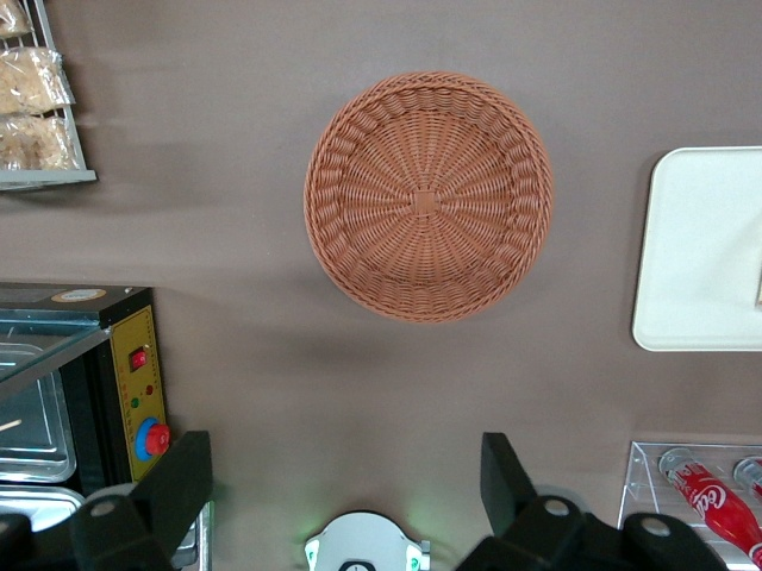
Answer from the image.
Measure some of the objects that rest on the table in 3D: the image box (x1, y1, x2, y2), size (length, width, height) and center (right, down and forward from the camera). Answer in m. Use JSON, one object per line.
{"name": "round wicker basket", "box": [305, 73, 552, 322], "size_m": [0.283, 0.279, 0.060], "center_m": [0.055, -0.101, 0.568]}

